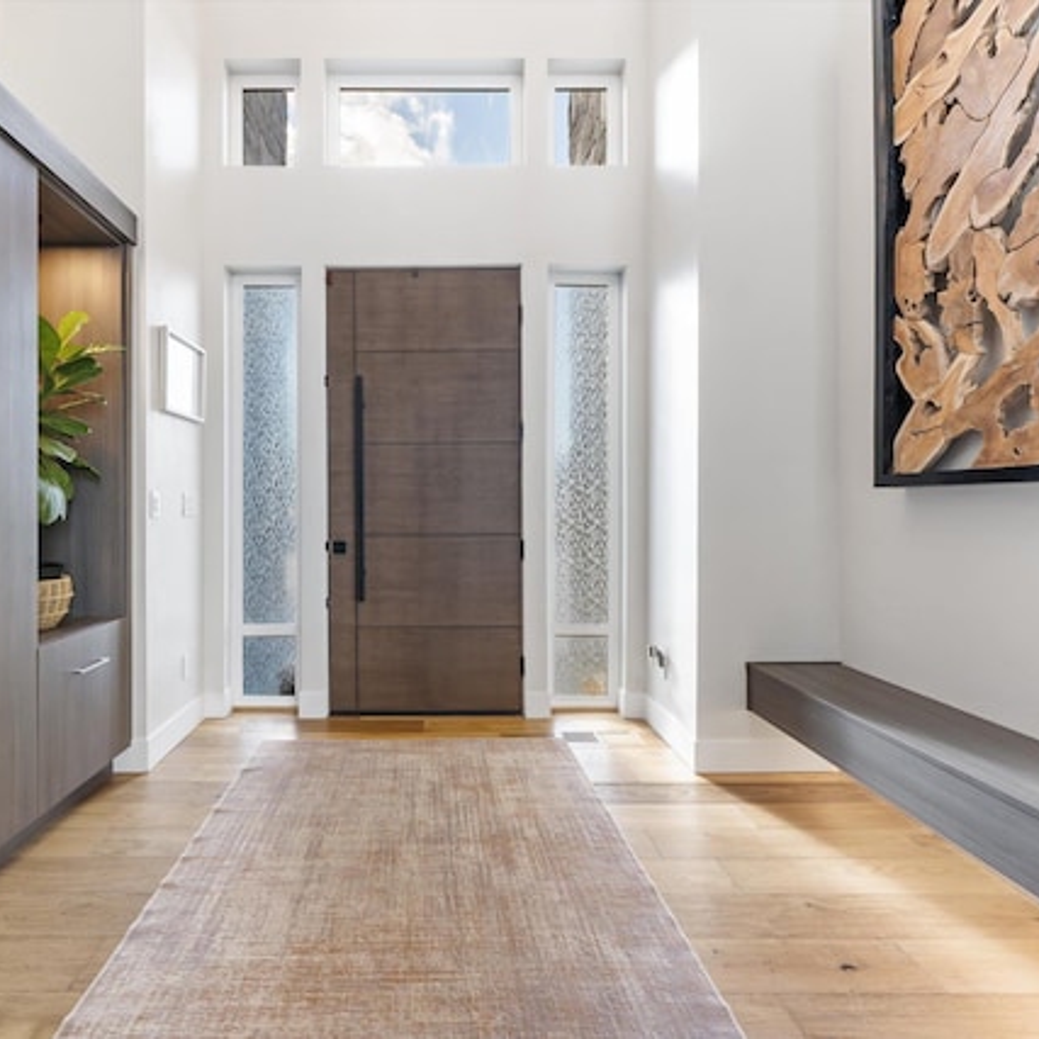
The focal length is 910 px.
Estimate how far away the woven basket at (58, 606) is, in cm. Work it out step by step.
Edges: (54, 577), (54, 628)
True size ≈ 16.6 cm
Size in the image = 628 - 577 = 51 px
Depth = focal length * true size / size in the image = 910 * 16.6 / 51 = 296.2 cm
